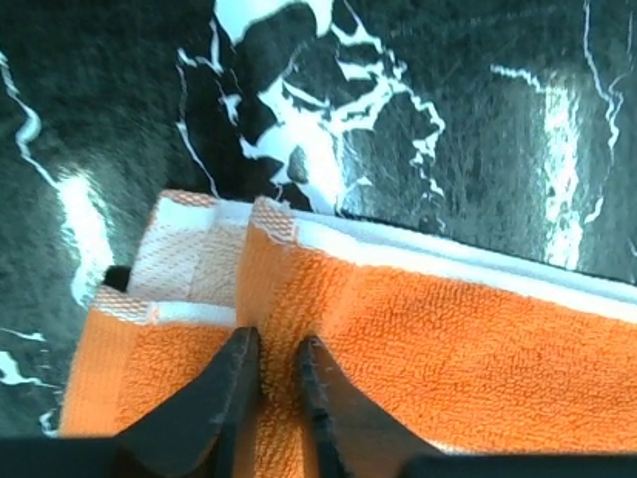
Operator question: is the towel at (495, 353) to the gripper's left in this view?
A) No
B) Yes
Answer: A
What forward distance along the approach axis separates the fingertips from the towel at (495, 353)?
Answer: 0.7 centimetres
